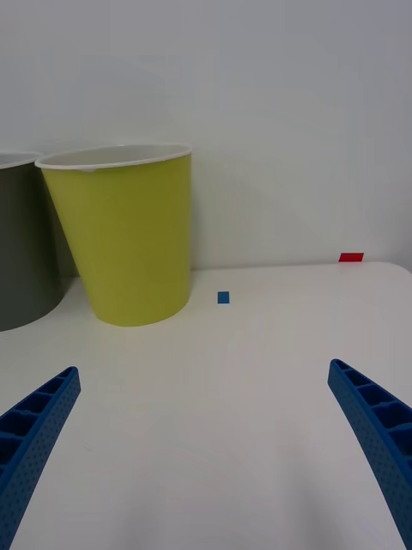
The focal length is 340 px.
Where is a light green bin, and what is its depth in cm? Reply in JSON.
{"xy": [130, 232], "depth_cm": 41.1}
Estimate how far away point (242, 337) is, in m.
0.46
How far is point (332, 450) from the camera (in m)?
0.30
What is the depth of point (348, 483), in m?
0.28
